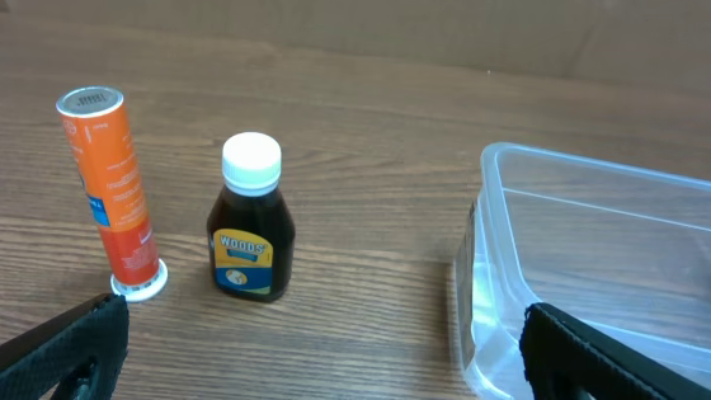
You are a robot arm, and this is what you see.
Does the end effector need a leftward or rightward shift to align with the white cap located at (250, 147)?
left
